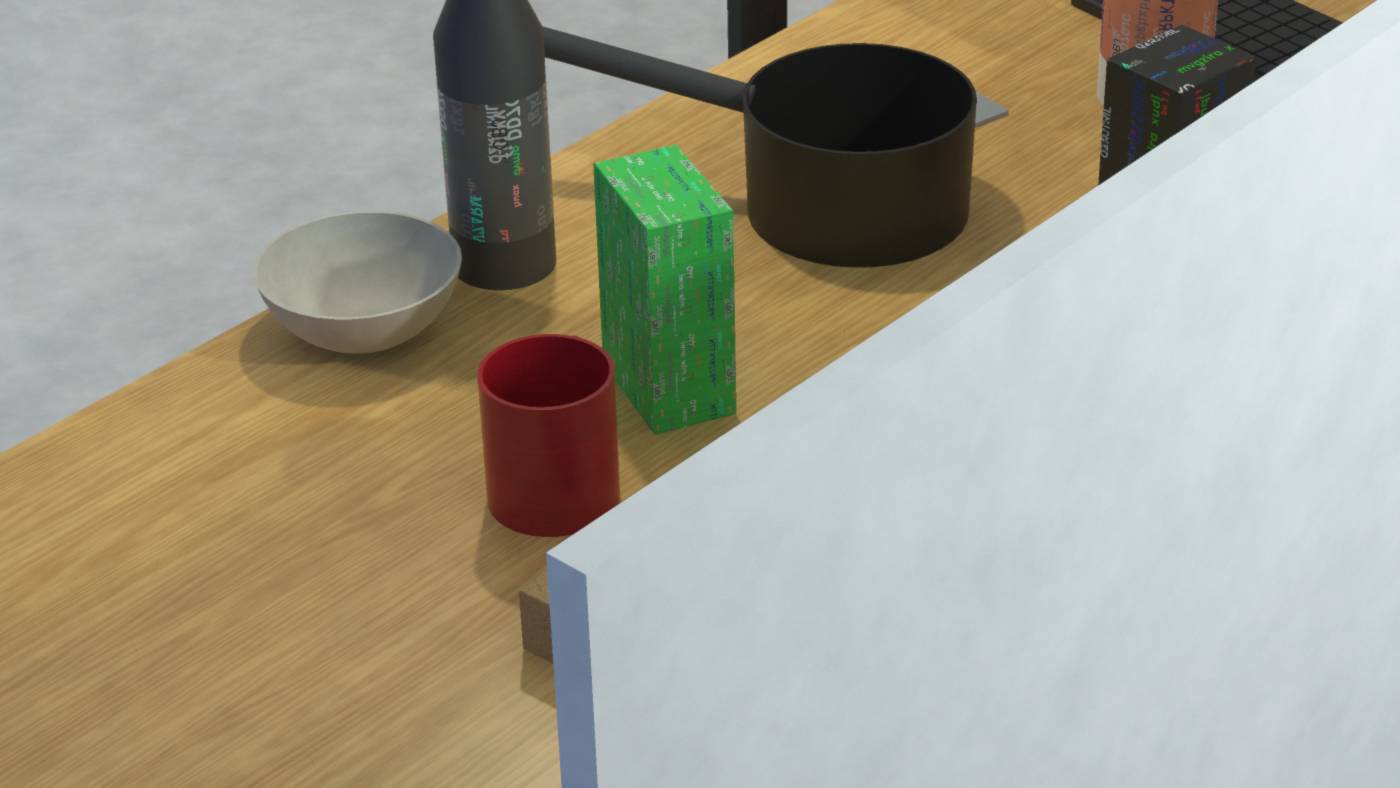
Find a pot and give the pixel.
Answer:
(836, 115)

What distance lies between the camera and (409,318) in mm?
1883

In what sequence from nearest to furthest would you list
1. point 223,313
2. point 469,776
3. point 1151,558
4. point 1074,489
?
point 1074,489, point 1151,558, point 469,776, point 223,313

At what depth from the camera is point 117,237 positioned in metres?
3.472

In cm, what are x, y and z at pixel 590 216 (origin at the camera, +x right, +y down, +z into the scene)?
(-8.2, -13.2, 207.5)

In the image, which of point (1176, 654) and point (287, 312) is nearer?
point (1176, 654)

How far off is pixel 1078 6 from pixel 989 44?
10.0 cm

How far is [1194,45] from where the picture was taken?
1870 mm

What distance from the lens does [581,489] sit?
1.734 metres

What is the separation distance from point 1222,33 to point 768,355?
0.578 metres

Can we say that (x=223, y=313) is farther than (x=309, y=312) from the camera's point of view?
Yes

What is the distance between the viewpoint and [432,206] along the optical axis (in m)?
3.519

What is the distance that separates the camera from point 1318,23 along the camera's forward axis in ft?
7.459

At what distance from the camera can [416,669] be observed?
5.395 feet

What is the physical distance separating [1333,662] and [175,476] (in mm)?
744

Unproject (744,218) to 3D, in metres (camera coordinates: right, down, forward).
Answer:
(0.033, -0.130, 2.068)

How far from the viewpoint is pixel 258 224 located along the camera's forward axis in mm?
3491

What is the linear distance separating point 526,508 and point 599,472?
51 millimetres

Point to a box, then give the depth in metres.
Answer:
(666,287), 1.778 metres
